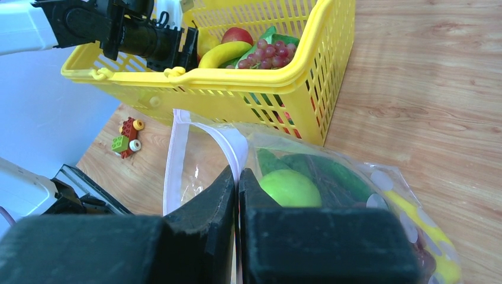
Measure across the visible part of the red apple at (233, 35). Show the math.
True size ~ 6.2 cm
Edge pixels: (223, 34), (251, 37)
Size in pixels = sqrt((251 - 223)**2 + (37 - 34)**2) = 28 px
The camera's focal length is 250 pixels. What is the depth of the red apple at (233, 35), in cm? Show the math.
Depth = focal length * true size / size in pixels = 250 * 6.2 / 28 = 55.4 cm
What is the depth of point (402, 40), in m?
0.460
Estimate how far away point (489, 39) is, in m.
0.396
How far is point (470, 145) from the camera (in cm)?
34.2
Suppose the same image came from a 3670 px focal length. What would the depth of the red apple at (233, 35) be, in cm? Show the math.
Depth = focal length * true size / size in pixels = 3670 * 6.2 / 28 = 812.6 cm
